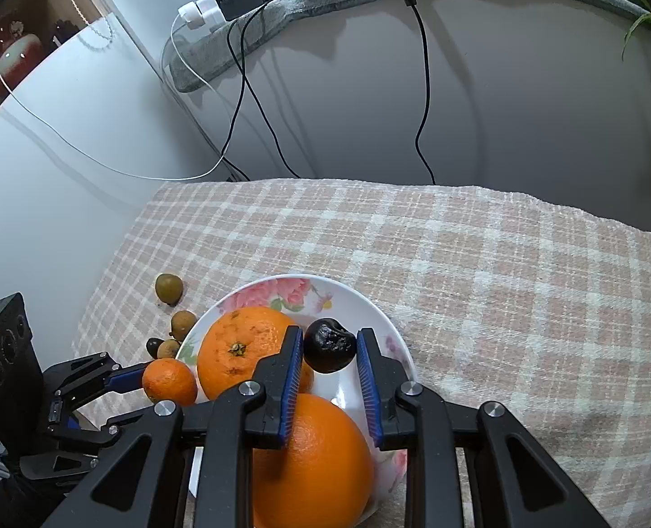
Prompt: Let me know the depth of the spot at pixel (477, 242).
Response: 18.5 cm from the camera.

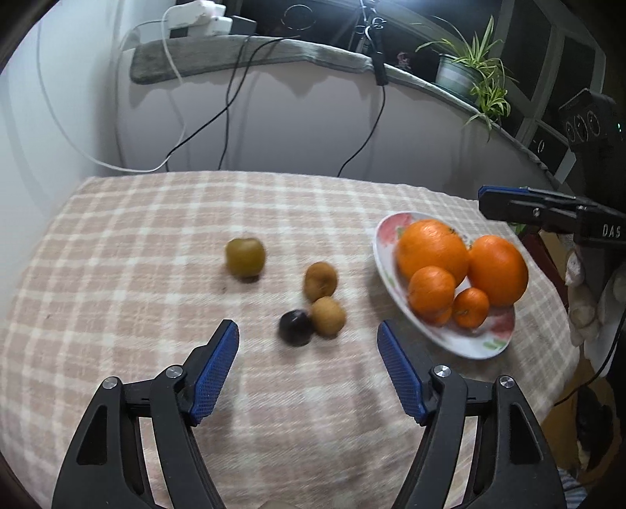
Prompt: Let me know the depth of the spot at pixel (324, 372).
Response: 14.9 cm from the camera.

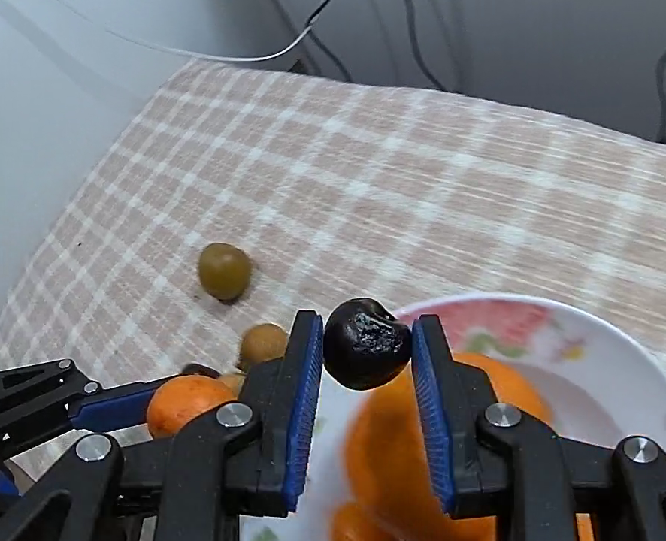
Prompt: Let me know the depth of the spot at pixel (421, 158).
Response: 26.4 cm from the camera.

